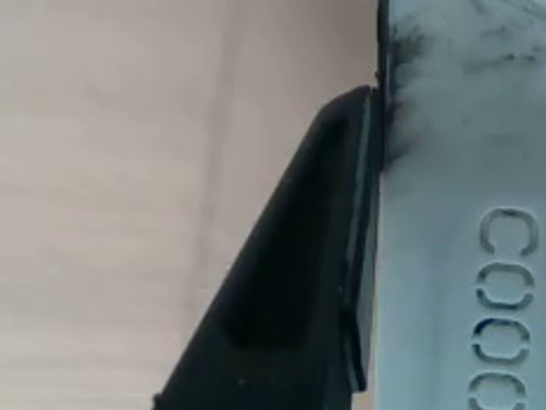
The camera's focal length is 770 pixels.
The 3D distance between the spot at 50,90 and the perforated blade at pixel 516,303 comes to two hundred seventeen millimetres.
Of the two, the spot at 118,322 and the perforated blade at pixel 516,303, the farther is the spot at 118,322.
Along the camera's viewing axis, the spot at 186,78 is two hundred eighty-seven millimetres out.
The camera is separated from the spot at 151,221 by two hundred eighty-three millimetres.
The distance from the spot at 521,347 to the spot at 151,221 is one hundred seventy-six millimetres.
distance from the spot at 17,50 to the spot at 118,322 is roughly one hundred seven millimetres
